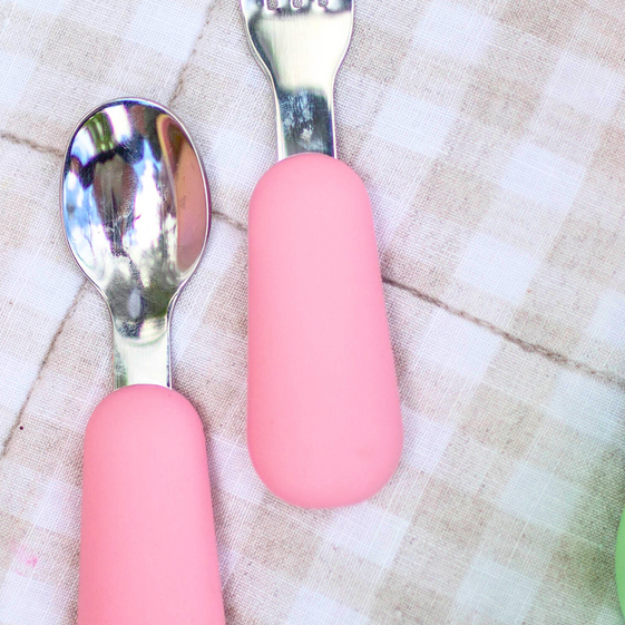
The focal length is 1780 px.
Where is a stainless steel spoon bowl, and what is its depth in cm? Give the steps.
Location: (135, 225)
Endpoints: (128, 99), (145, 382)
Span in the image = sqrt((145 - 128)^2 + (382 - 99)^2) = 284 px
Real span: about 4.9 cm
Depth = focal length * real span / span in the image = 1780 * 4.9 / 284 = 30.7 cm
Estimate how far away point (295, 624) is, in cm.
30.7
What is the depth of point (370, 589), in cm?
30.8
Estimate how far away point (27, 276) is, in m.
0.314
